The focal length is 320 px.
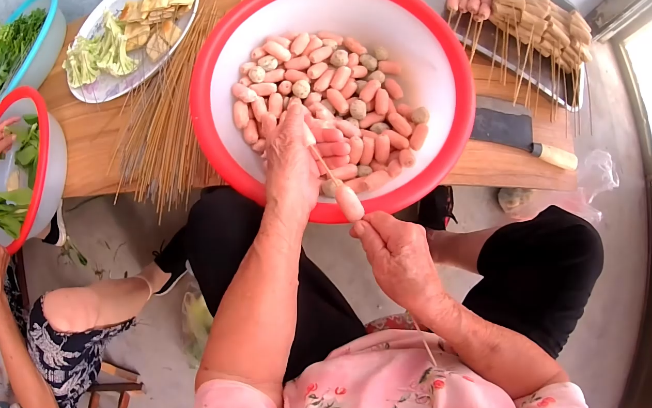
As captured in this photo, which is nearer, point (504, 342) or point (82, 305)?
point (504, 342)

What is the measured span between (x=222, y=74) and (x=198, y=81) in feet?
0.179

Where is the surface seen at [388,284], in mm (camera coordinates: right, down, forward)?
(60, 75, 290)

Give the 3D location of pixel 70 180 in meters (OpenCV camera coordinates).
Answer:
(-0.540, -0.064, 0.516)

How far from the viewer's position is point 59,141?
1.580 feet

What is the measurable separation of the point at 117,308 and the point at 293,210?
0.388m

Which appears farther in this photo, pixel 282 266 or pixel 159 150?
pixel 159 150

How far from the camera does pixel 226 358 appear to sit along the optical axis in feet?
0.893

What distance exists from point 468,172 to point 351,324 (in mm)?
302

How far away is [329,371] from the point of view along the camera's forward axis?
292 millimetres

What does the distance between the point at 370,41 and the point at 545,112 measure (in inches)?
13.39

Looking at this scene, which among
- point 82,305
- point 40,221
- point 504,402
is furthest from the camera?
point 40,221

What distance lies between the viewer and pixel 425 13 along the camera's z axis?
1.228ft

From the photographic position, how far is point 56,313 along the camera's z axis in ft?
0.990

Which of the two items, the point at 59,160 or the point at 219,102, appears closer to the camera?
the point at 219,102

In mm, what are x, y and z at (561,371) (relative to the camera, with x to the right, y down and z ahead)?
(263, 172, 238)

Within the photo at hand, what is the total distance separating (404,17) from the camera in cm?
40.3

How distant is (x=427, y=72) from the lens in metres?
0.432

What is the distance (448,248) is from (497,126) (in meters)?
0.262

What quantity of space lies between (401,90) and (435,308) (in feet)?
1.130

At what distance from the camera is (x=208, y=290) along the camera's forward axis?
0.331 meters

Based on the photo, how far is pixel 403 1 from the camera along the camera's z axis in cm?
37.7

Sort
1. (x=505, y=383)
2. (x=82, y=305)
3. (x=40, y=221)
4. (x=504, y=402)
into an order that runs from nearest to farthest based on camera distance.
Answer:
(x=504, y=402) < (x=505, y=383) < (x=82, y=305) < (x=40, y=221)
